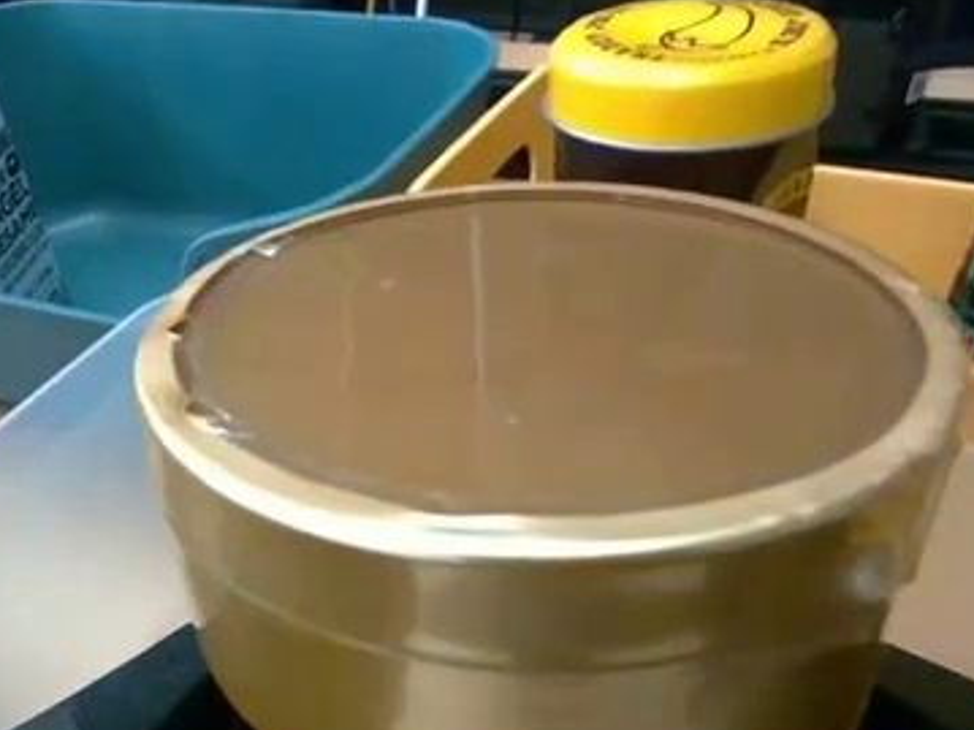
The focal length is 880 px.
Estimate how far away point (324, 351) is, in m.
0.069
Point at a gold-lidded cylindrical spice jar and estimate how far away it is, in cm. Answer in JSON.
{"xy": [549, 413], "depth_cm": 6.2}
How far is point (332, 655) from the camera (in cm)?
5.7
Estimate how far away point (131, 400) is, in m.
0.181
